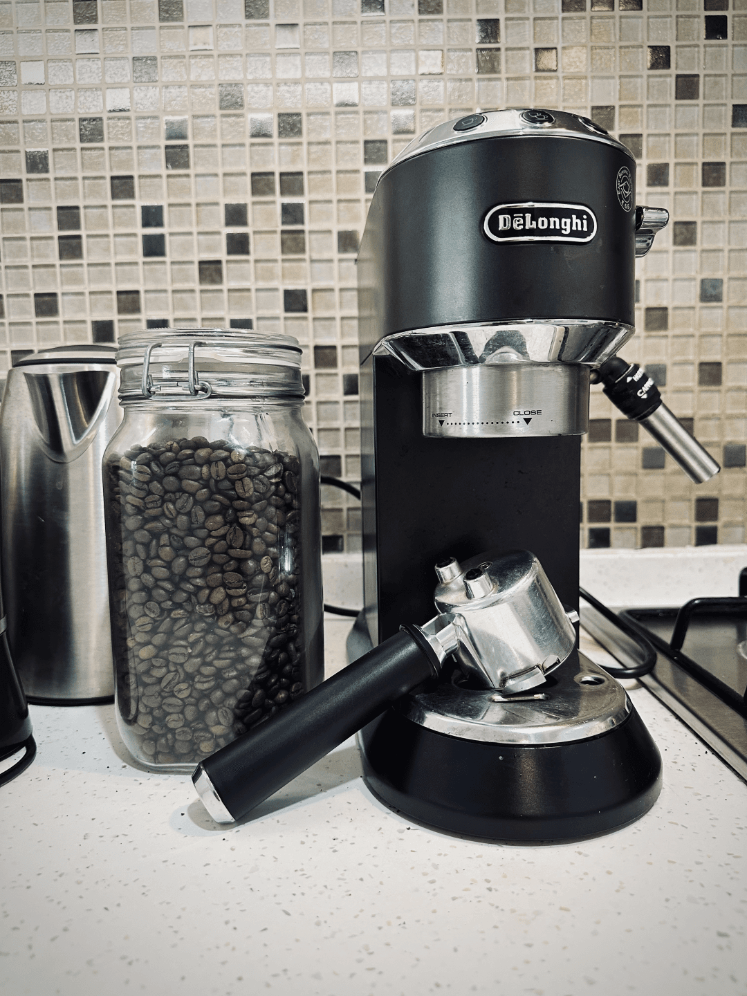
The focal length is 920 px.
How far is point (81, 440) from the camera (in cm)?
54.7
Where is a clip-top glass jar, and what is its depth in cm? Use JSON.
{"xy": [211, 541], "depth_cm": 45.0}
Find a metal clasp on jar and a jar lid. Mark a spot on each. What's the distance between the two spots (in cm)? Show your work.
Metal clasp on jar: at (191, 375), depth ≈ 44.6 cm
Jar lid: at (208, 364), depth ≈ 46.0 cm
Offset across the image ≈ 0.9 cm
Depth offset = 46.0 − 44.6 = 1.4 cm
Total distance = √(offset across the image² + depth offset²) = √(0.9² + 1.4²) = 1.7 cm
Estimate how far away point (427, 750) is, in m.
0.413
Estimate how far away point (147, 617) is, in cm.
45.6
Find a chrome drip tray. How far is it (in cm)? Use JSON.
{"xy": [527, 711], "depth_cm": 41.5}
